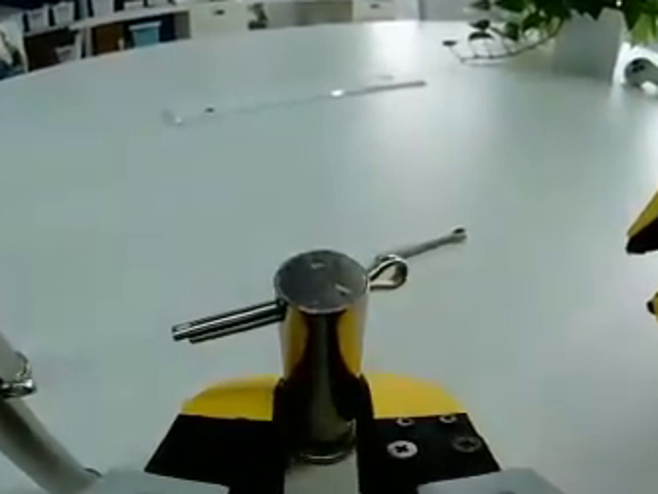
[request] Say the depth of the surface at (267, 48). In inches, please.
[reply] About 26.4 in.
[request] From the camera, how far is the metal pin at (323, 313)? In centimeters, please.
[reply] About 8.3 cm.
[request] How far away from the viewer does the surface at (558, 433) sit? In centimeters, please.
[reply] About 11.6 cm.
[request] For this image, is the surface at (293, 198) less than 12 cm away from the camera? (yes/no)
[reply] No.
